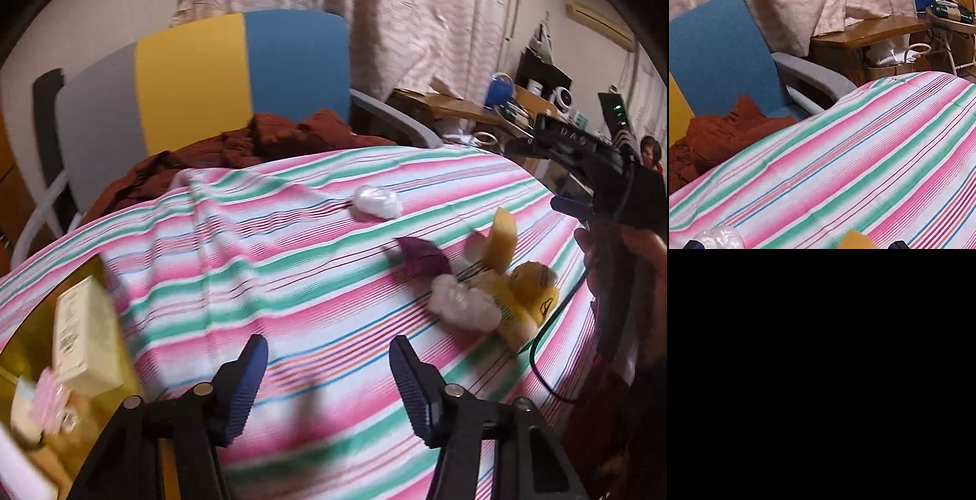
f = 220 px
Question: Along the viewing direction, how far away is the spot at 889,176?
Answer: ~26.1 cm.

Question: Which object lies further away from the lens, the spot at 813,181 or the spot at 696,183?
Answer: The spot at 696,183.

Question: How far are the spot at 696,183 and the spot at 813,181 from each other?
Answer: ~21.0 cm.

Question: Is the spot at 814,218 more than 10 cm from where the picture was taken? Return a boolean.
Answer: True

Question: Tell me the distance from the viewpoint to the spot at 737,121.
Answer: ~59.5 cm.

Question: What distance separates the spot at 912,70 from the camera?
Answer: ~85.2 cm.

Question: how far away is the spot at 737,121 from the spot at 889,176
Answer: ~47.2 cm.

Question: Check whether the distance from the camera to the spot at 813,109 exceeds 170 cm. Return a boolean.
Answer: False

